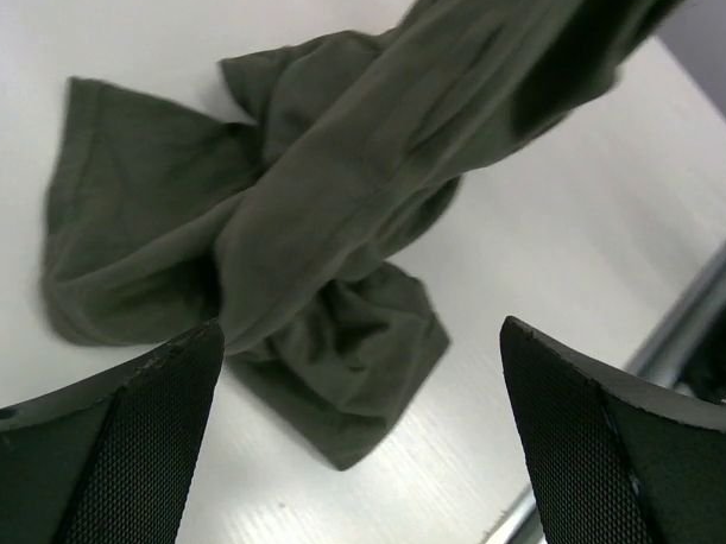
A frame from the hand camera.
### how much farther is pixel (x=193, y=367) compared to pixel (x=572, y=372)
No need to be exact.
26 millimetres

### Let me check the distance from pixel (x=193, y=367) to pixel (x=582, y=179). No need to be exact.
421 millimetres

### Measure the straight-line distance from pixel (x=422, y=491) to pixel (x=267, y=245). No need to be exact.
192 millimetres

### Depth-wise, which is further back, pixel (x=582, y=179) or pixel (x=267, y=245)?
Pixel (x=582, y=179)

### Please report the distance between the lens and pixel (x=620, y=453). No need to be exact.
81 millimetres

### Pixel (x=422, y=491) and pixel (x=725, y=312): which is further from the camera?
Pixel (x=725, y=312)

